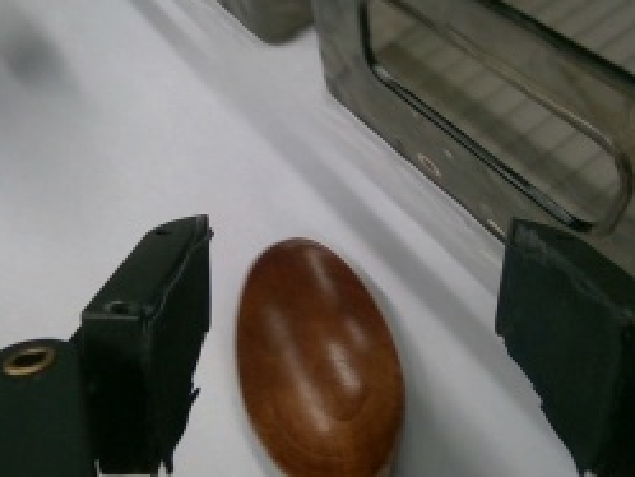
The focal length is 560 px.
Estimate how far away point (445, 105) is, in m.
0.197
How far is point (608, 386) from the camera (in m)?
0.069
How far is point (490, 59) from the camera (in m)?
0.119
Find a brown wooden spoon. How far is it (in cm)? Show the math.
Location: (322, 373)
Opposite edges: (238, 378), (401, 378)
Size in pixels = 401 - 238 = 163 px
Actual size ~ 4.2 cm
Distance = focal length * actual size / size in pixels = 560 * 4.2 / 163 = 14.4 cm
